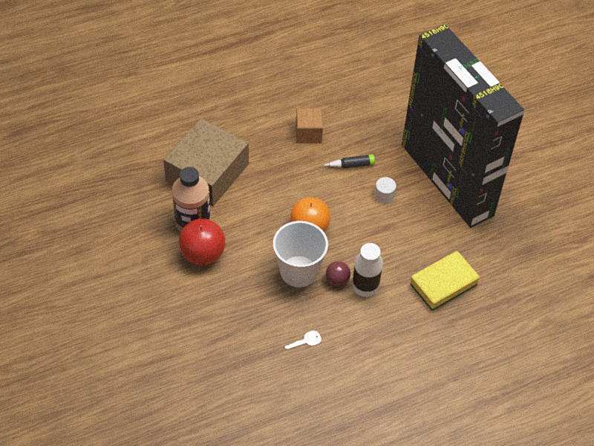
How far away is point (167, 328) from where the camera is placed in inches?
71.56

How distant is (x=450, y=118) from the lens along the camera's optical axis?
1844 millimetres

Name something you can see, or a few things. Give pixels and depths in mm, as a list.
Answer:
- box (209, 157): 1937 mm
- sponge (444, 280): 1852 mm

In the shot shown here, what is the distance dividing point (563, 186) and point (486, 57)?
1.026ft

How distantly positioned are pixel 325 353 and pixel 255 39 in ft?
2.195

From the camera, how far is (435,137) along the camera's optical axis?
191.5 centimetres

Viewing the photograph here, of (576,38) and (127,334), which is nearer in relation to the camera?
(127,334)

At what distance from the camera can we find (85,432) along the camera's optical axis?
171.3cm

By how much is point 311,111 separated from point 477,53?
364 millimetres

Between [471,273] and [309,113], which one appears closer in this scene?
[471,273]

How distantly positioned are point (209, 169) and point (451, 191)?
1.323 ft

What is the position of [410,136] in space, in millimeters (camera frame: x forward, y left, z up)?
(1993, -194, 147)

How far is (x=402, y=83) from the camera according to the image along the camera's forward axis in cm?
212.4

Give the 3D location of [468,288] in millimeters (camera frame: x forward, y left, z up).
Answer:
(1864, -272, -103)

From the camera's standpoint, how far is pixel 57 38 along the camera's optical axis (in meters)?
2.164

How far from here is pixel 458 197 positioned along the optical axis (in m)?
1.933

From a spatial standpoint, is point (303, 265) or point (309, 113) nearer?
point (303, 265)

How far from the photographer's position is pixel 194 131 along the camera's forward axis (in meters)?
1.969
